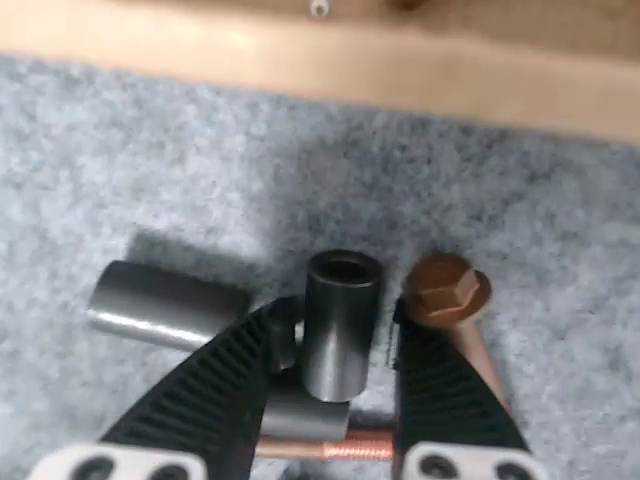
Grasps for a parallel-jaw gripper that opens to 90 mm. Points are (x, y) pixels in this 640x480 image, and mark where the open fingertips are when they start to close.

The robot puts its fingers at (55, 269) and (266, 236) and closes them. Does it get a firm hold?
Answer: No

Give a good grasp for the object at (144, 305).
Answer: [[159, 357], [185, 237]]

